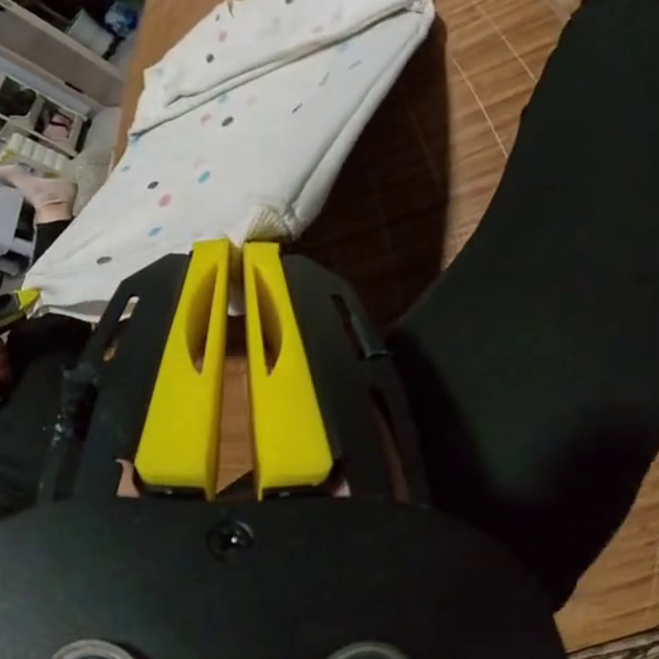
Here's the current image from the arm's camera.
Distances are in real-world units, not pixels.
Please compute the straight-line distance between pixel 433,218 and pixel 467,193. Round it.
5 centimetres
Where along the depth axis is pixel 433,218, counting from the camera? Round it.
42 centimetres
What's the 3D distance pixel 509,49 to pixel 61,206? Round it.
122 centimetres
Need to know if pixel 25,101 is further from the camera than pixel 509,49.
Yes
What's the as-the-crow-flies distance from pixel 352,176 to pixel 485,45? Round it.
27 centimetres
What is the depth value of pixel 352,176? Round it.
47 centimetres
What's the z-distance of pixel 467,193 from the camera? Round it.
41 centimetres
